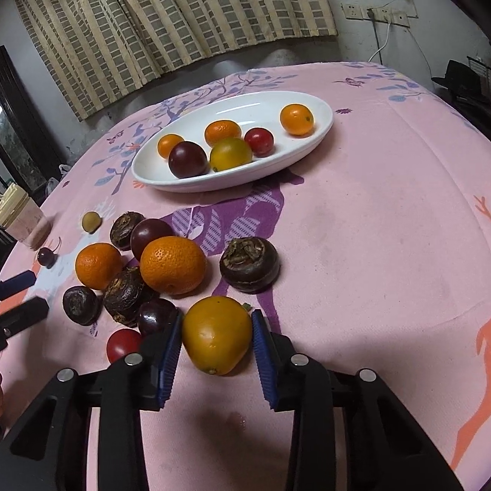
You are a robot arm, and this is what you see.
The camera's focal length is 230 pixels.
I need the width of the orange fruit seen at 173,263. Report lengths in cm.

4.3 cm

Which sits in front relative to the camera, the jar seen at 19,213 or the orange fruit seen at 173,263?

The orange fruit

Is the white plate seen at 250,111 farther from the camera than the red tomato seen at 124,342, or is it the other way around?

The white plate

